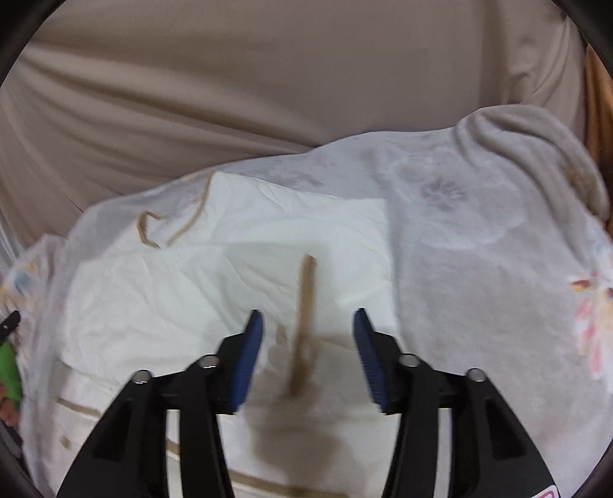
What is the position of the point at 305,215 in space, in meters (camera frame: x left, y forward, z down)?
(0.003, 0.266, -0.046)

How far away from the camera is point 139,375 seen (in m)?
0.064

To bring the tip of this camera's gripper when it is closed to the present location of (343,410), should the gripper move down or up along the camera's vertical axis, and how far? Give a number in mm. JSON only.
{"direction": "down", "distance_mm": 70}

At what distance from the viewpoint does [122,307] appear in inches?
9.54

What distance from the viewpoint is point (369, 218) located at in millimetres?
258

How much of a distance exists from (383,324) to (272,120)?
1.100 ft

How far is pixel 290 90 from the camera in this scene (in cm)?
29.3

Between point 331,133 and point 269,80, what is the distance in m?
0.143

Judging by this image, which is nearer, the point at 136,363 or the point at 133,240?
the point at 136,363

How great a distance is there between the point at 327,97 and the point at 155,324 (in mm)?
393

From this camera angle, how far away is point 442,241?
0.724ft

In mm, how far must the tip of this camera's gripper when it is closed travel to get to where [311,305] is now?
62

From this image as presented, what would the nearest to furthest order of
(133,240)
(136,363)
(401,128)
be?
1. (136,363)
2. (133,240)
3. (401,128)

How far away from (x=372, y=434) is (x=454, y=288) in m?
0.146

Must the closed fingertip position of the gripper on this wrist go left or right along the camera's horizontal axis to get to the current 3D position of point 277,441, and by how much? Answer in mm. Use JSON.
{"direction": "left", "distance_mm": 23}

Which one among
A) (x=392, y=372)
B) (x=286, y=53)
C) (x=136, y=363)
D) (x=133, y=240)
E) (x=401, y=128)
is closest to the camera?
(x=392, y=372)

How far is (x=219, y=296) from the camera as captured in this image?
0.710 feet

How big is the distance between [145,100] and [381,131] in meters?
0.395

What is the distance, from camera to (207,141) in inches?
13.74

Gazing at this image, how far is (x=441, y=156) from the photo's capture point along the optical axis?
0.953ft

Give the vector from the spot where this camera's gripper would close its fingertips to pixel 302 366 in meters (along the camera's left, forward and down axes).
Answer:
(0.005, 0.032, 0.045)

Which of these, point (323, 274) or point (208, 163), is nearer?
point (323, 274)

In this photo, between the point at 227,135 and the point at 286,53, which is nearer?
the point at 286,53

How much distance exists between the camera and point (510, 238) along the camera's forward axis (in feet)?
0.658

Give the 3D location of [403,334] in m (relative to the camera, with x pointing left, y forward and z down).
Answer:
(-0.080, 0.181, 0.066)

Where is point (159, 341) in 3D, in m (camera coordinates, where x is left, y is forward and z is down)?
(0.159, 0.205, 0.091)

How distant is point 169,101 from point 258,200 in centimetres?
23.3
